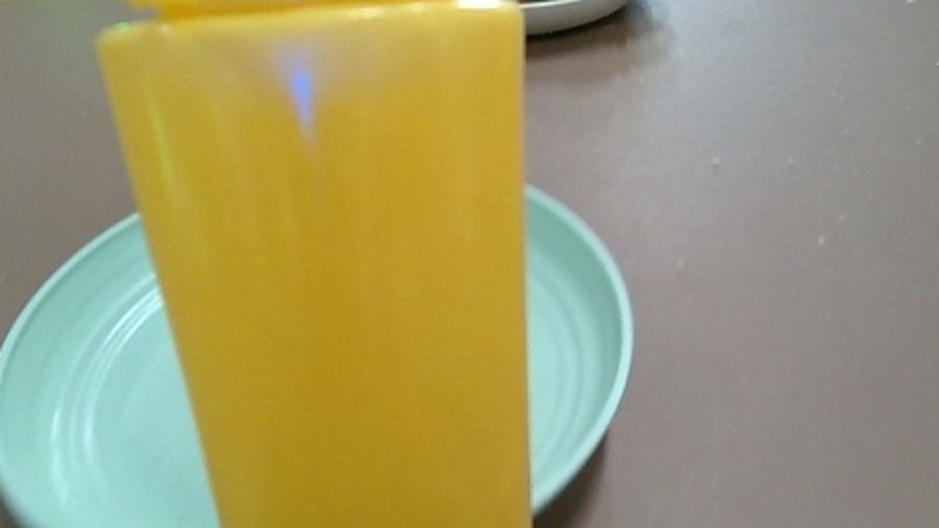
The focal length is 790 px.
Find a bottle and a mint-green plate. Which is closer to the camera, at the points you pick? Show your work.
Bottle: at (318, 117), depth ≈ 6.7 cm
Mint-green plate: at (95, 457), depth ≈ 23.6 cm
Comparison: 6.7 < 23.6
Closer: bottle
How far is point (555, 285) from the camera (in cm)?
28.3
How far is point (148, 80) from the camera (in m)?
0.067
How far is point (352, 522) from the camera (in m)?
0.085
